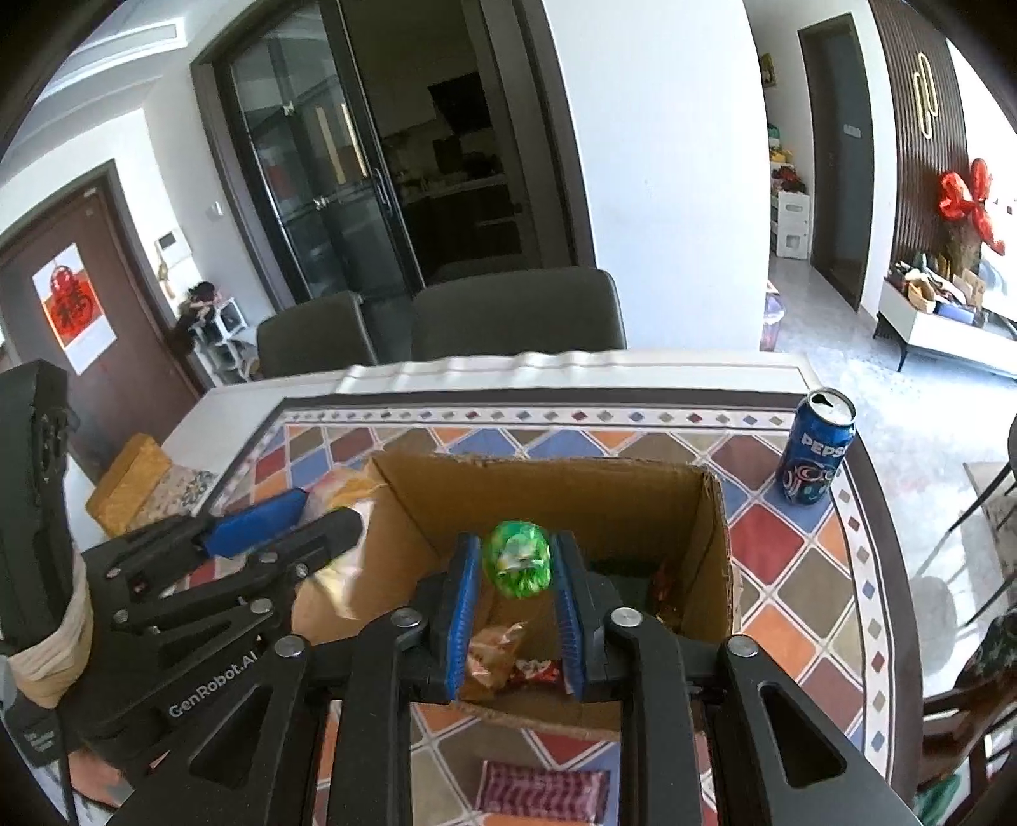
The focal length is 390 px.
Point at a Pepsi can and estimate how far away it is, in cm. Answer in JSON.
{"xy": [817, 448], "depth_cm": 26.3}
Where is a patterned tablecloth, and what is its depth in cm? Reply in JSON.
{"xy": [789, 541], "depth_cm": 29.2}
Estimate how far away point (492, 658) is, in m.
0.237
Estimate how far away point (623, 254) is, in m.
1.127
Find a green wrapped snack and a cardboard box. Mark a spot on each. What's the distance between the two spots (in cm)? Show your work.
Green wrapped snack: pixel (517, 560), depth ≈ 11.5 cm
Cardboard box: pixel (712, 541), depth ≈ 18.9 cm
Difference in the image plane ≈ 10.9 cm
Depth difference = 18.9 - 11.5 = 7.4 cm
Straight-line distance = √(difference in the image plane² + depth difference²) = √(10.9² + 7.4²) = 13.2 cm
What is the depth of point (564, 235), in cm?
130.2
